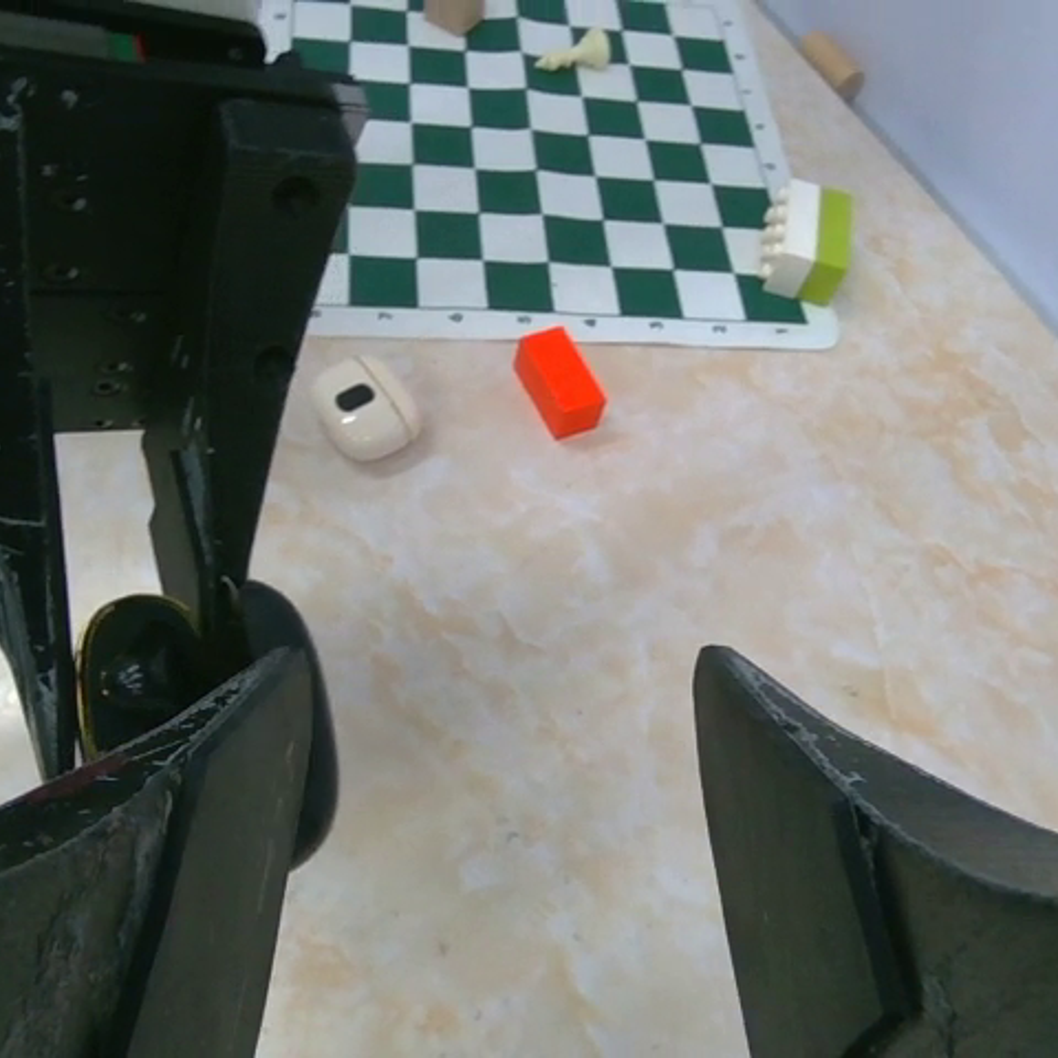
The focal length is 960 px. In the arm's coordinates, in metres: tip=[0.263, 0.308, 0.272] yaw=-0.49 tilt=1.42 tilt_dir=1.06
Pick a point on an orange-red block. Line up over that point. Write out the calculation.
Orange-red block: at (552, 369)
Where the gripper would land: (400, 931)
Offset right in the picture ≈ 0.054 m
Offset up in the picture ≈ 0.259 m
Picture right, in the arm's axes = (cos(yaw), sin(yaw)) = (cos(-0.49), sin(-0.49)) = (0.882, -0.471)
Picture up, in the arm's axes = (-sin(yaw), cos(yaw)) = (0.471, 0.882)
Move = offset right · picture right + offset up · picture up = 0.054 · (0.882, -0.471) + 0.259 · (0.471, 0.882) = (0.170, 0.203) m
New position = tip + move = (0.263, 0.308) + (0.170, 0.203) = (0.433, 0.511) m
Distance to move = √(0.170² + 0.203²) = 0.265 m
Lined up before moving (within 0.02 m)? 0.265 ≥ 0.02, so no
